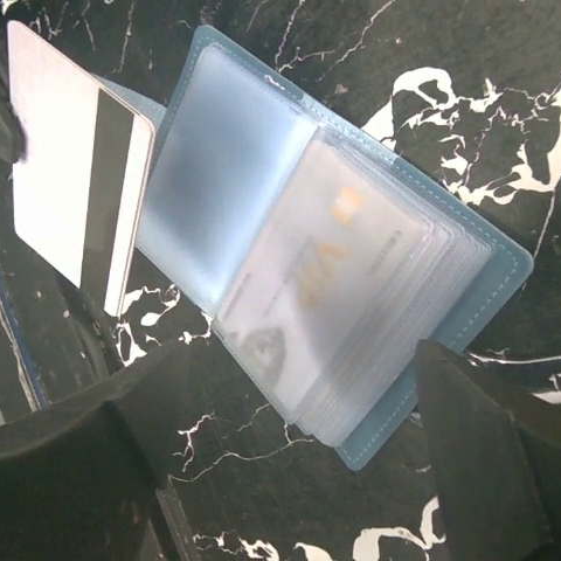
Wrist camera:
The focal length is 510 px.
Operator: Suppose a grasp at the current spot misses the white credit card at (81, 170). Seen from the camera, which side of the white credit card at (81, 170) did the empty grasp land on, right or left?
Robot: right
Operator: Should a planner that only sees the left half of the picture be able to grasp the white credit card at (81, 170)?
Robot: yes
